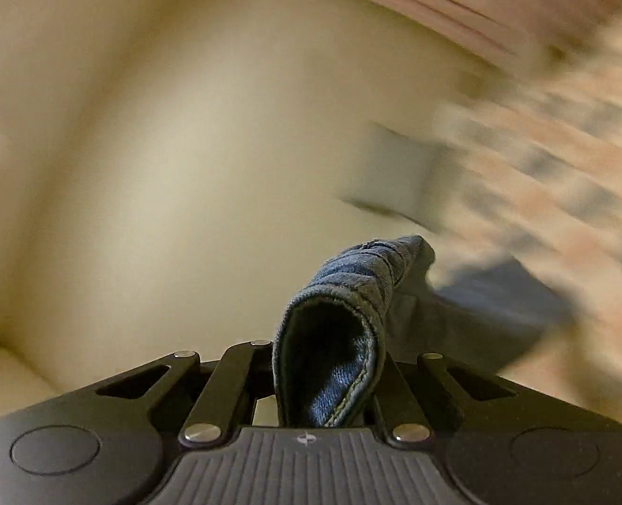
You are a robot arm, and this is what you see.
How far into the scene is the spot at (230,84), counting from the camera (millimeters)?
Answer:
1694 millimeters
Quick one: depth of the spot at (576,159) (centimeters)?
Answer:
73.5 centimeters
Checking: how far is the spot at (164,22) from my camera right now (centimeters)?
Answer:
169.8 centimeters
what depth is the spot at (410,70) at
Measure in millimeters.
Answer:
1692 millimeters
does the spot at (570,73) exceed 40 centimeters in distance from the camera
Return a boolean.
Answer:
True
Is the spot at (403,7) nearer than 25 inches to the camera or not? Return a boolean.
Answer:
False
